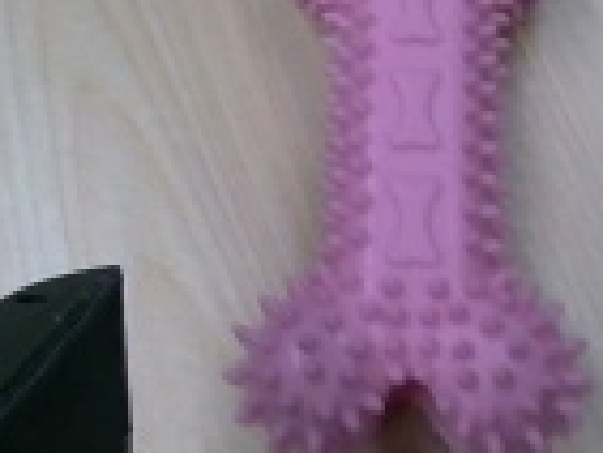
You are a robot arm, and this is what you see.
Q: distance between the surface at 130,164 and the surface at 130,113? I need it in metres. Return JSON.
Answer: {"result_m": 0.012}
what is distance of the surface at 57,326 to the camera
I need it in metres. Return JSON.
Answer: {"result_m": 0.084}
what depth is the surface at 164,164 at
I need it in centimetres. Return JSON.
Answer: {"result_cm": 19.3}
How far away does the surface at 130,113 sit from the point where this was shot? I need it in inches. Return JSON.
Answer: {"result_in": 7.8}
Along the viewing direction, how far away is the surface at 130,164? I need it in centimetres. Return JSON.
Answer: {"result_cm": 19.3}
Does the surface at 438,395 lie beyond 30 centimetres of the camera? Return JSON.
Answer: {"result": false}
